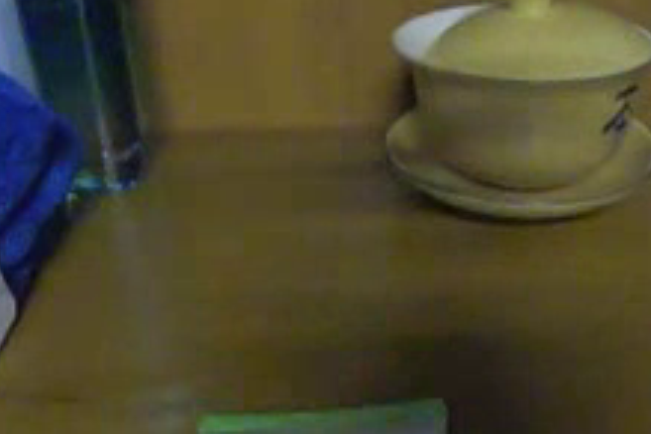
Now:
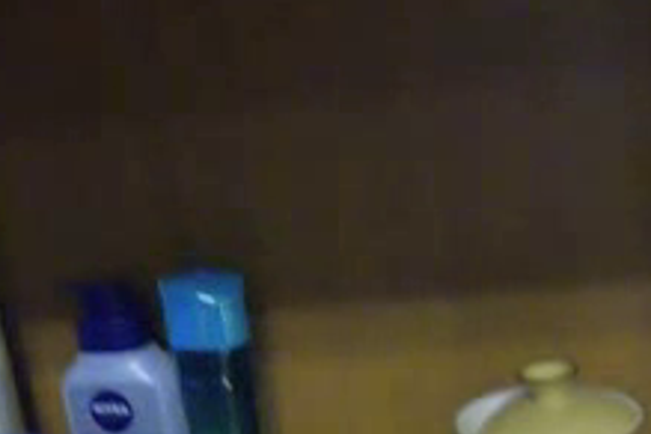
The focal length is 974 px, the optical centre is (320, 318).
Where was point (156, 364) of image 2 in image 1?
out of view
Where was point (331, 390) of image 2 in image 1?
[226, 6]
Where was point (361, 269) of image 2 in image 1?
out of view
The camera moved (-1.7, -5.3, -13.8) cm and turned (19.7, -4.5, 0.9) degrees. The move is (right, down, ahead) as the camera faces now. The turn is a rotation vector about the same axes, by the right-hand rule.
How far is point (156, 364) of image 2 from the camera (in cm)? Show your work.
Match in image 1: out of view, so can't triangulate
Estimated depth ≈ 52.8 cm
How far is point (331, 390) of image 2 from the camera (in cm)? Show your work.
Match in image 1: (226, 6)
Lens distortion: too large to triangulate
Estimated depth ≈ 57.9 cm
